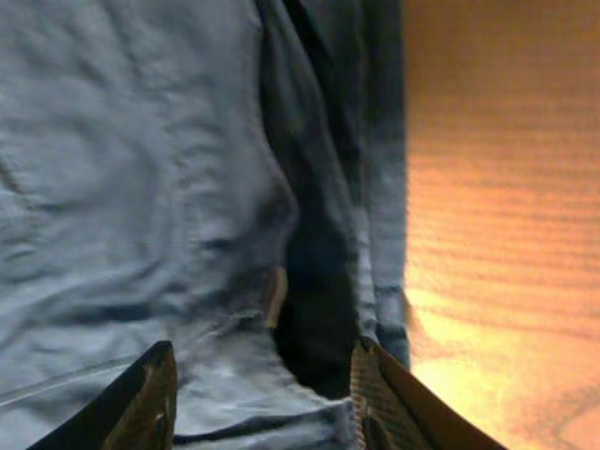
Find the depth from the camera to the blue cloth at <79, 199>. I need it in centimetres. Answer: 16.9
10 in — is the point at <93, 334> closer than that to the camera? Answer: Yes.
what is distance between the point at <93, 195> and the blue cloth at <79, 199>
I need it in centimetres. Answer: 0.7
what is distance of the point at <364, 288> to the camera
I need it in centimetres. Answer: 16.9
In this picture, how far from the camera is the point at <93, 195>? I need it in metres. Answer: 0.169
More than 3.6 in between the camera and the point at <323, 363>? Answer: Yes.
